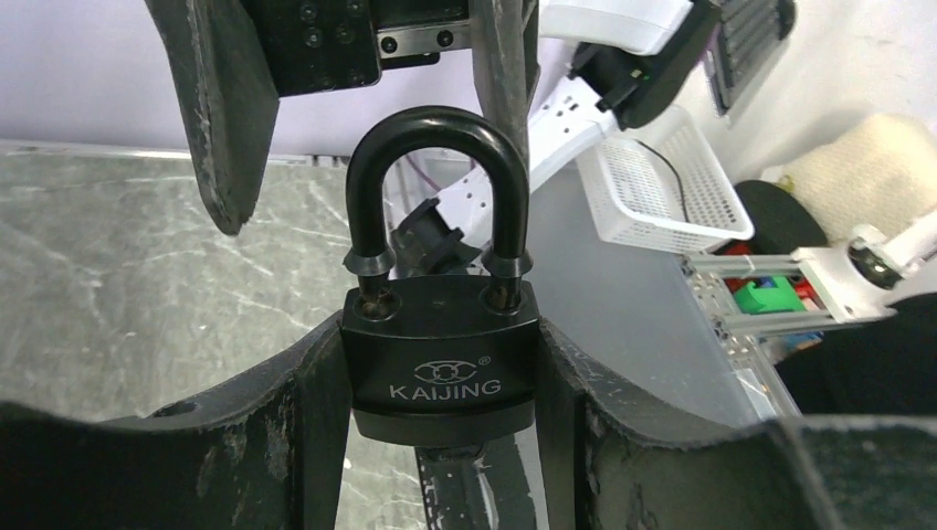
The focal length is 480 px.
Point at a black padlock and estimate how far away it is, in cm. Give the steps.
Pixel: (440, 331)
Endpoints: (358, 277), (520, 277)
Apparent size = 520 − 358 = 162 px
Actual size ≈ 4.0 cm
Distance from the camera = focal length × actual size ÷ apparent size = 480 × 4.0 ÷ 162 = 11.9 cm
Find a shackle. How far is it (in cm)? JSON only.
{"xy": [421, 127], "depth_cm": 9.6}
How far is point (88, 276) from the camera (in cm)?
51.8
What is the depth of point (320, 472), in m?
0.104
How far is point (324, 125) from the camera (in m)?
0.722
